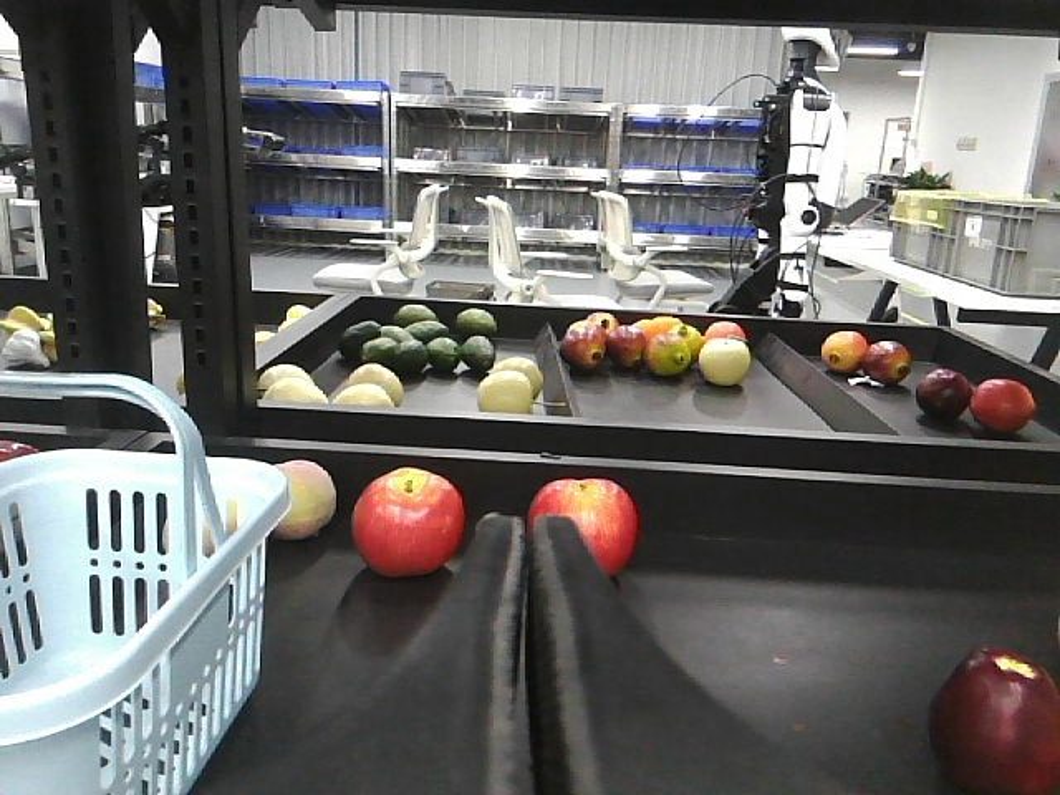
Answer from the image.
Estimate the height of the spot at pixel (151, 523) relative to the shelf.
0.105 m
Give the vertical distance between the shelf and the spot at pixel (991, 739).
0.056 m
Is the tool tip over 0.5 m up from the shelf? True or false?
false
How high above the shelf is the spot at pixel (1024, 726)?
0.066 m
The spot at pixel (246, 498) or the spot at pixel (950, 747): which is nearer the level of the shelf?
the spot at pixel (950, 747)
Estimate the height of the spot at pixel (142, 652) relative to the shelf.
0.153 m
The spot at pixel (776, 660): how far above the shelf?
0.000 m
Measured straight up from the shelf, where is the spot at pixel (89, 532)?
0.095 m
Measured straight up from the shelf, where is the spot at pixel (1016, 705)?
0.075 m
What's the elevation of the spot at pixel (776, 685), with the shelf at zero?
0.000 m
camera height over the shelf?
0.375 m
